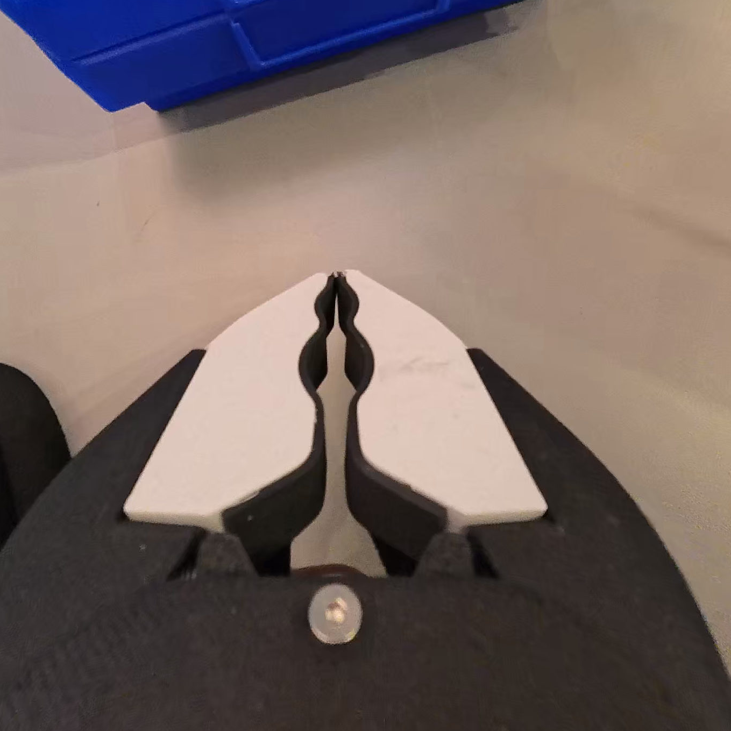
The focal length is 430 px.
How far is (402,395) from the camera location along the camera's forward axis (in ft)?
0.278

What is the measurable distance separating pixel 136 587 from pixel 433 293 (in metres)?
0.135

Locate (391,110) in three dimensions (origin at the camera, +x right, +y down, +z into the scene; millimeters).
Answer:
(11, -112, 177)

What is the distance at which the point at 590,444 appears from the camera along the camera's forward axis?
0.516ft

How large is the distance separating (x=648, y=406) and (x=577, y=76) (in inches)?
5.28

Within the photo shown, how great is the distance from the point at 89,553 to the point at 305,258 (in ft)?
0.438

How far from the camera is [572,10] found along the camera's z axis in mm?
175

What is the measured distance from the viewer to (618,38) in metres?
0.172

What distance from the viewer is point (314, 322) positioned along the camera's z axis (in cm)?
10.1

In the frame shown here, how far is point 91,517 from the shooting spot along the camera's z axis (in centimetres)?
6.3

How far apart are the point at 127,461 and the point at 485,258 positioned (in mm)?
141

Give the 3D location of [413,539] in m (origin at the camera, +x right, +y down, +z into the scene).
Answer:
(0.007, 0.027, 0.073)

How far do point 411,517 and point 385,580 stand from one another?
0.050 ft

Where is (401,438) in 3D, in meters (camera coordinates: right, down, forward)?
(0.006, 0.012, 0.077)

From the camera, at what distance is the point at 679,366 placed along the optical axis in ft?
0.516

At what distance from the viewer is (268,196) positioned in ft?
0.582

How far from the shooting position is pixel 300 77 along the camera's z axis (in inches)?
7.19
